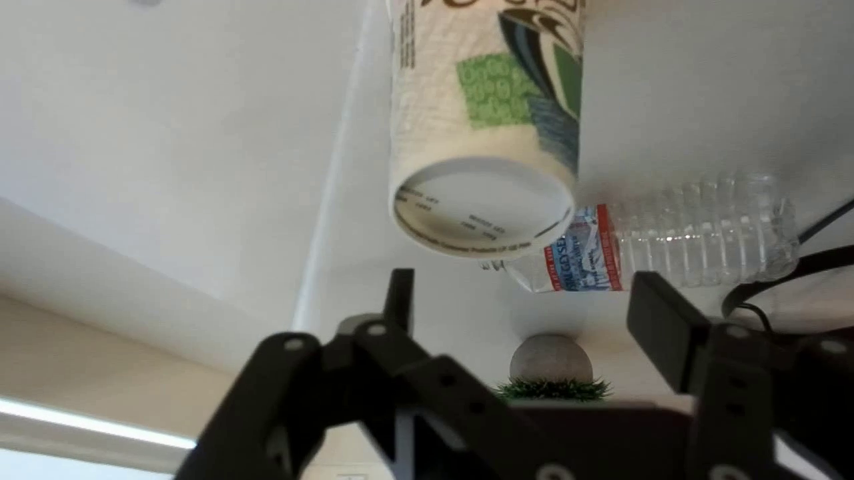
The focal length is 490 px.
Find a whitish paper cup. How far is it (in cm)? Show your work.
Pixel: (488, 52)
Opposite edges: (392, 128), (578, 130)
Apparent span = sqrt((578 - 392)^2 + (130 - 128)^2) = 186 px
Physical span: about 5.8 cm
Depth = focal length * physical span / apparent span = 490 * 5.8 / 186 = 15.3 cm
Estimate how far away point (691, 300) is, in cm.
45.3
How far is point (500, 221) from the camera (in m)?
0.170
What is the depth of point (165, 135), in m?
0.308
